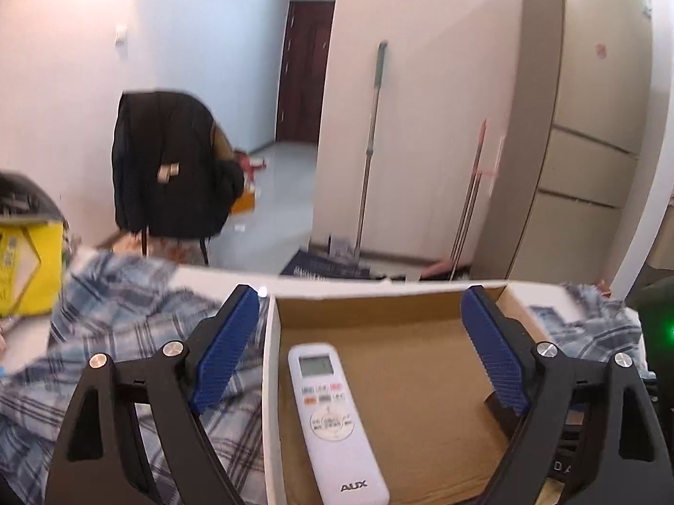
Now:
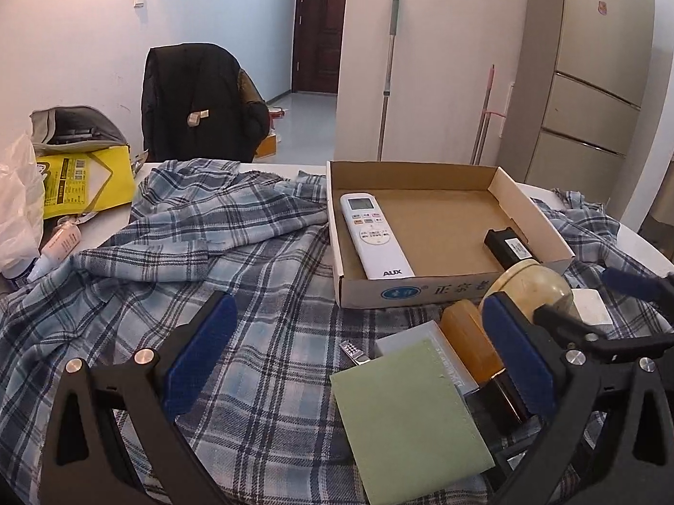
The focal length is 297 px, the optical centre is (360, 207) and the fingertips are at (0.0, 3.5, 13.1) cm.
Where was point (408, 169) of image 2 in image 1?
[386, 303]
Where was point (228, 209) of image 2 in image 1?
[145, 358]
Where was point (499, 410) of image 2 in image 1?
out of view
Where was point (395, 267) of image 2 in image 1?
[359, 478]
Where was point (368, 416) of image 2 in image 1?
out of view
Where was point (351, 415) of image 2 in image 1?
out of view
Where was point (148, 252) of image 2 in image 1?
[55, 408]
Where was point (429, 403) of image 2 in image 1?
out of view
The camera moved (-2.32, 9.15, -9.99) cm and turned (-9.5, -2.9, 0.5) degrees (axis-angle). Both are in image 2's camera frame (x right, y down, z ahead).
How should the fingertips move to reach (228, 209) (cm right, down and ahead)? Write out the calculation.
Same point in image 1: (145, 358)
Lens distortion: too large to triangulate
Estimated depth ≈ 30.0 cm
Right of the camera ≈ -14.3 cm
Down from the camera ≈ 0.2 cm
Offset = (right, down, depth) - fingertips = (-14.3, 0.2, 30.0) - (0.0, 3.5, 13.1) = (-14.3, -3.3, 16.9) cm
Between the fingers? no
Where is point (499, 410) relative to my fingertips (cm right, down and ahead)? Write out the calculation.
Same point in image 1: out of view, so can't triangulate
Estimated depth ≈ 13.9 cm
Right of the camera ≈ 8.8 cm
Down from the camera ≈ 12.8 cm
Offset = (right, down, depth) - fingertips = (8.8, 12.8, 13.9) - (0.0, 3.5, 13.1) = (8.8, 9.3, 0.8) cm
Between the fingers? no
